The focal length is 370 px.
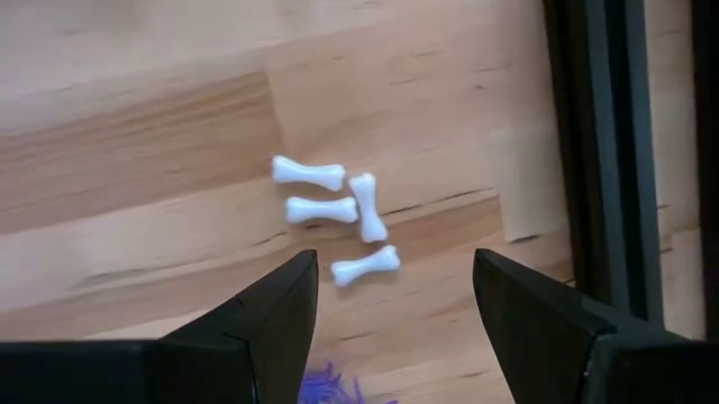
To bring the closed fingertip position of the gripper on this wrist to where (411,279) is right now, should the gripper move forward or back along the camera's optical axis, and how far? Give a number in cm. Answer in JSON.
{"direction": "forward", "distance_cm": 3.4}

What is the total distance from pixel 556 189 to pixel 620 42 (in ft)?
0.18

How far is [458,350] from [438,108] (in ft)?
0.32

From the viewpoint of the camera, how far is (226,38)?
0.404 feet

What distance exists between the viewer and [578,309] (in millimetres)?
68

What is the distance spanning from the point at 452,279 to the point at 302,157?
0.247 feet

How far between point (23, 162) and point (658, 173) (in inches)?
9.31

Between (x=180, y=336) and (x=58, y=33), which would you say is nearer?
(x=180, y=336)

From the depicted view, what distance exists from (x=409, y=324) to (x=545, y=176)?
79 millimetres

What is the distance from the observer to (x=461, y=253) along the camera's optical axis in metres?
0.14

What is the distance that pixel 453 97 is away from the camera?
13.2 cm

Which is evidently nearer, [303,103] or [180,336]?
[180,336]

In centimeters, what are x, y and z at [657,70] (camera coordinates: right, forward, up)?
(10.9, 13.5, 4.9)

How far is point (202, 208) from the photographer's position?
0.13 metres

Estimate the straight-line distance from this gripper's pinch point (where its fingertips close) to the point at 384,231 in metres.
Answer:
0.03

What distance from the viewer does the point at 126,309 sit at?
13.7cm

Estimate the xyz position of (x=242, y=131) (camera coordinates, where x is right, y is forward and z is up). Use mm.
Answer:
(-44, 129, 25)

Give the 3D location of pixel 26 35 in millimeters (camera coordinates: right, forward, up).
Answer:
(-112, 119, 55)

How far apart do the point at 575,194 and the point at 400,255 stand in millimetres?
70

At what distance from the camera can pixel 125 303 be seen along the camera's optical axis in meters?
0.14

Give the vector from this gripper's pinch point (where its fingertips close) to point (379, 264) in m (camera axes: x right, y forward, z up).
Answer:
(-0.006, 0.030, -0.006)

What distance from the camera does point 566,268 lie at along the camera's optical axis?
147mm

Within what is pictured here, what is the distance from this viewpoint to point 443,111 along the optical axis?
13.3 cm

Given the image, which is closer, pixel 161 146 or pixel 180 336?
pixel 180 336

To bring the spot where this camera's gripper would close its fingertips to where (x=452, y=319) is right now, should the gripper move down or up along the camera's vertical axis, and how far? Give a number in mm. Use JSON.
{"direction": "down", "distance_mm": 30}
